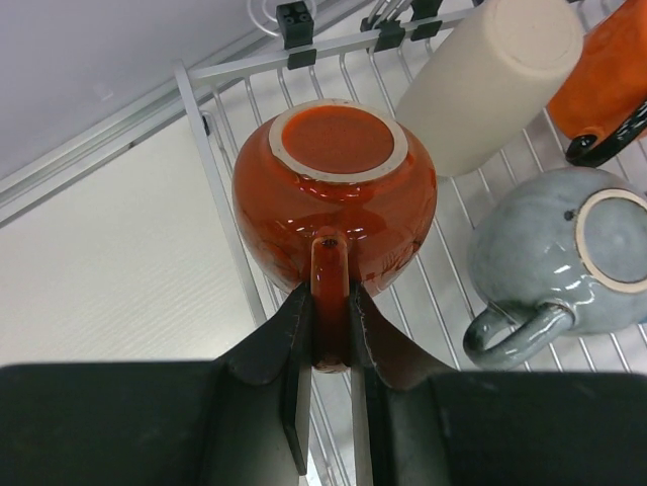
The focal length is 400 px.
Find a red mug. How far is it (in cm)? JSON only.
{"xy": [336, 187], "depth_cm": 13.7}
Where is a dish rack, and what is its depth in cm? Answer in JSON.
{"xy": [432, 303], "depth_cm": 31.0}
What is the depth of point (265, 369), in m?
0.073
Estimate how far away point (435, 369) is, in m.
0.077
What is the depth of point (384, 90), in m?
0.337
